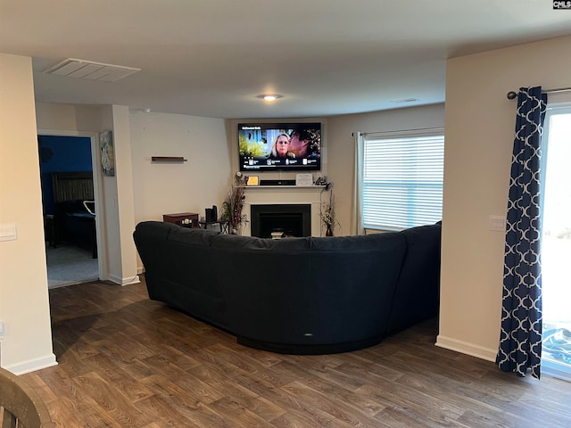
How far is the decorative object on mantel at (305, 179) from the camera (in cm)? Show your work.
Endpoints: (295, 179), (313, 179)
Real span: about 29.6 cm
Span in pixels = 313 - 295 = 18 px
Focal length: about 430 px
Depth = focal length * real span / span in pixels = 430 * 29.6 / 18 = 707.1 cm
